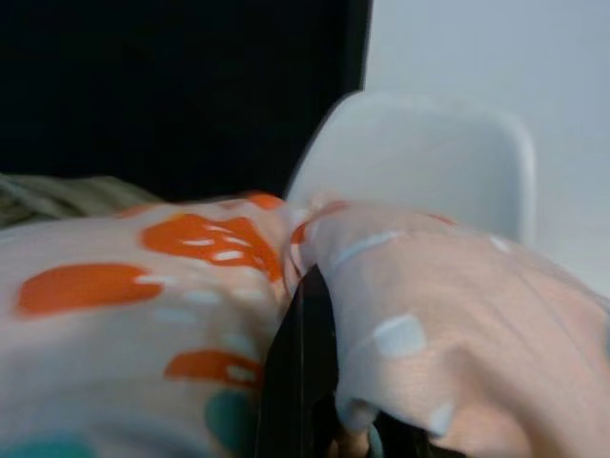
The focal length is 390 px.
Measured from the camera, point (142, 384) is 6.7 centimetres away.
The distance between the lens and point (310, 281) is 8.1 centimetres.
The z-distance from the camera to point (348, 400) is 6.1 centimetres.
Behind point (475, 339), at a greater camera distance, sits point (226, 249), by 4.7 centimetres.
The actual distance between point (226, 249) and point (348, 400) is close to 6.2 centimetres.
